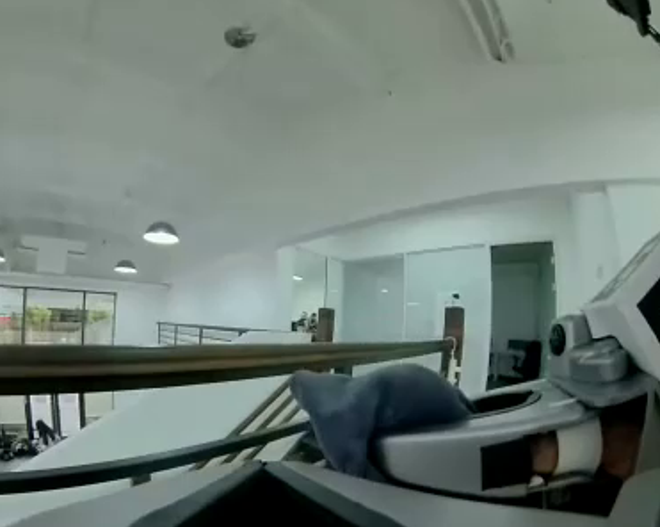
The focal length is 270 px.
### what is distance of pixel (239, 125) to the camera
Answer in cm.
Pixel (239, 125) sits about 342.1cm away.

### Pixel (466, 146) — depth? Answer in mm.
Roughly 2324mm from the viewpoint.

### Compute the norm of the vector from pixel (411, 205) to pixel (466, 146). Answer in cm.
Looks like 70.4cm.

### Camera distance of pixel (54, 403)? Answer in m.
Close to 3.967m.

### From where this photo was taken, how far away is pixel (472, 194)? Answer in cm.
221.3cm, roughly.

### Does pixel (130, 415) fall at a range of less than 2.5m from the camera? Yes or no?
Yes

